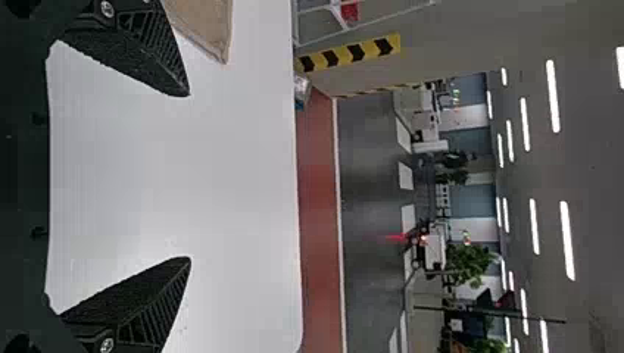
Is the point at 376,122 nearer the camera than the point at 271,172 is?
Nope
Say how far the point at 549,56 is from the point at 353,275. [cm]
About 259 centimeters
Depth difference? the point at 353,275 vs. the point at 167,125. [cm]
About 308 centimeters
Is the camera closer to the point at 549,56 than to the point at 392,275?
Yep
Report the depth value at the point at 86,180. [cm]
About 26 centimeters
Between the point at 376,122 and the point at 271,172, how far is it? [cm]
About 469 centimeters
